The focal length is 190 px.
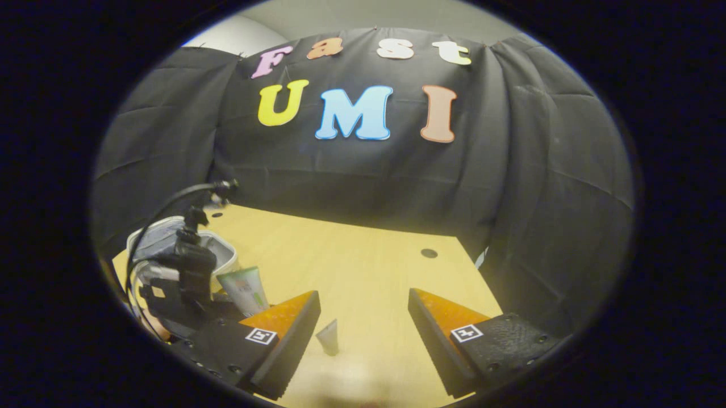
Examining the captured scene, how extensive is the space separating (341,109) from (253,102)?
58.5 centimetres

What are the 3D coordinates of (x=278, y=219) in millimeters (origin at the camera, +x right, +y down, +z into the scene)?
(-349, 70, 687)

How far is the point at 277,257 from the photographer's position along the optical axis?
1.467 ft

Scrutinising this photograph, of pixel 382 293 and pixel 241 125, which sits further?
pixel 241 125

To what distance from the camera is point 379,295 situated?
350mm

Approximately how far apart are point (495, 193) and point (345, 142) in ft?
2.25

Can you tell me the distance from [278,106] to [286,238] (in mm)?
742

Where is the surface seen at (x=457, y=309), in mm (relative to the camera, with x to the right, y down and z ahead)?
(67, 84, 94)

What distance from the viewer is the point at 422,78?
1.886 ft

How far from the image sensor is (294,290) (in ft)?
1.12

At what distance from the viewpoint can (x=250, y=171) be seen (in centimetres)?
82.8

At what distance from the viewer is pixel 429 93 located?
59.1 cm

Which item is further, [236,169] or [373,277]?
[236,169]

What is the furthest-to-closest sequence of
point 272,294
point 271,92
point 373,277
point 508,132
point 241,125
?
point 241,125
point 271,92
point 508,132
point 373,277
point 272,294

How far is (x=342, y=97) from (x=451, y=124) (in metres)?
0.49

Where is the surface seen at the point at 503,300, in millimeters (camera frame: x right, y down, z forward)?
(526, 406, 423)

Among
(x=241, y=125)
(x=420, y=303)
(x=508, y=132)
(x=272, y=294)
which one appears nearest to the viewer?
(x=420, y=303)

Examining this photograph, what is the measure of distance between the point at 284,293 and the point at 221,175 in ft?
3.23

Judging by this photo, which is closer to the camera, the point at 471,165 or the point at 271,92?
the point at 471,165

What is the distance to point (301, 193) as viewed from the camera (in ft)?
2.64

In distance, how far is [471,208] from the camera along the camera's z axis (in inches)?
26.21

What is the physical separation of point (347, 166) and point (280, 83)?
2.298 feet

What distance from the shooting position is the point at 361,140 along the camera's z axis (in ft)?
2.30
